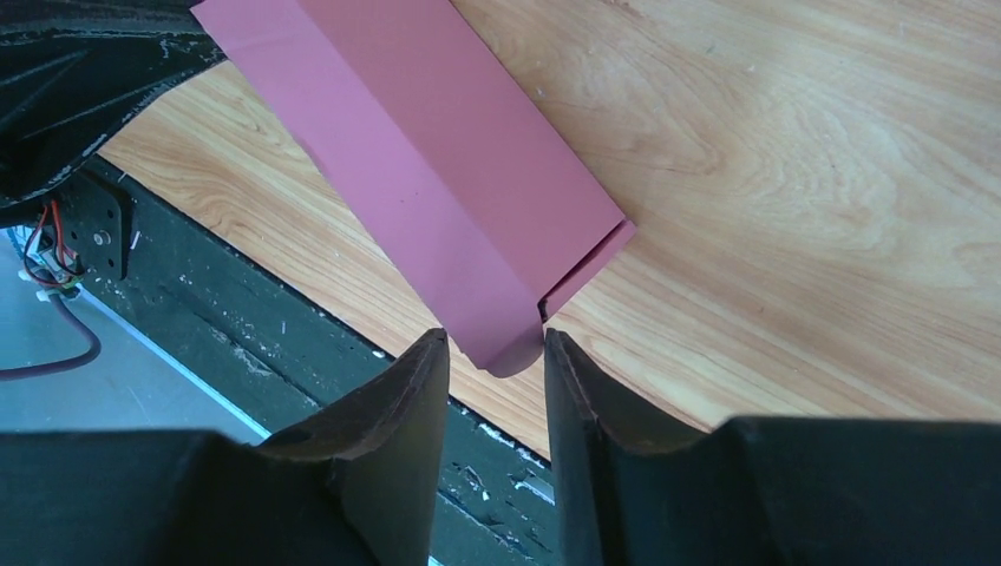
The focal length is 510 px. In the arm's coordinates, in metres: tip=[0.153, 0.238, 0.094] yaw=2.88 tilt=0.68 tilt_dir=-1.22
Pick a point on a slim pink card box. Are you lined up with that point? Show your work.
Slim pink card box: pixel (484, 209)
Spot straight below the gripper: (475, 341)
Offset right in the picture ~ 0.001 m
Offset up in the picture ~ 0.039 m
Picture right, in the arm's axes = (cos(yaw), sin(yaw)) = (cos(2.88), sin(2.88)) = (-0.966, 0.259)
Picture up, in the arm's axes = (-sin(yaw), cos(yaw)) = (-0.259, -0.966)
Move = offset right * picture right + offset up * picture up = 0.001 * (-0.966, 0.259) + 0.039 * (-0.259, -0.966) = (-0.011, -0.037) m
Target = tip + move = (0.153, 0.238) + (-0.011, -0.037) = (0.142, 0.201) m
Distance to move = sqrt((-0.011)**2 + (-0.037)**2) = 0.039 m
Lined up (within 0.02 m)? 0.039 >= 0.02, so no
